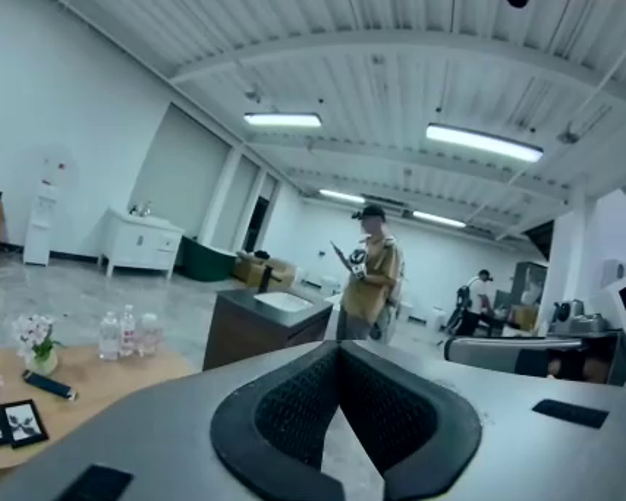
Need the camera-distance difference: point (211, 153) minus point (371, 129). (Unit: cm) Tell me briefly. -> 110 cm more distance.
If I drew a straight line from point (527, 290) to point (252, 270), how long would it be? (Unit: cm) Tell me briefly. -> Just about 524 cm.
Determine the additional camera distance of point (252, 270) over point (288, 129). (Unit: cm) Tell me briefly. -> It's 63 cm farther away.
Which is farther from the spot the photo was taken from, point (524, 232) or point (150, 188)? Tell me briefly. -> Farther: point (524, 232)
depth from camera for point (527, 290)
(Unit: cm) Tell me briefly. -> Estimated at 309 cm.
